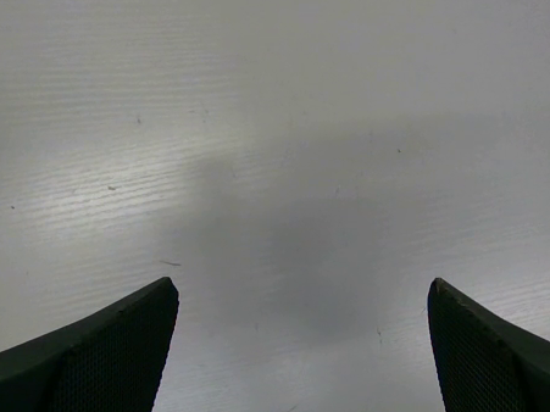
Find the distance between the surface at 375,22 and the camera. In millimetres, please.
~316 mm

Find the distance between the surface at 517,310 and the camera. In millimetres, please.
~339 mm

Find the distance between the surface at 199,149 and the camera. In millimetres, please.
~304 mm

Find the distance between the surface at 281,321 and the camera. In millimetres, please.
~315 mm

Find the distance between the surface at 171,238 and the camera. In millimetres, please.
~304 mm

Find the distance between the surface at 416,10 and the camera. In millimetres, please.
~319 mm

